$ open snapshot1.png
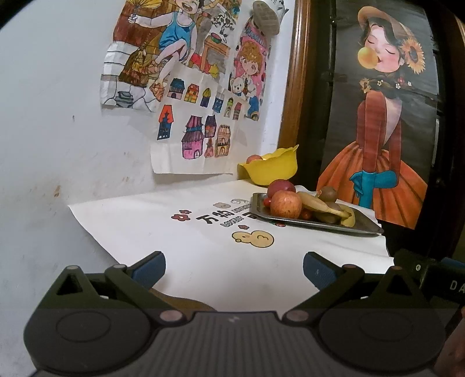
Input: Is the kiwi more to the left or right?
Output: right
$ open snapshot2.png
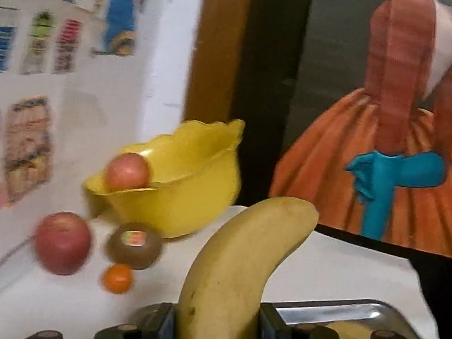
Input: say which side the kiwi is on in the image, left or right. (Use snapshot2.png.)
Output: left
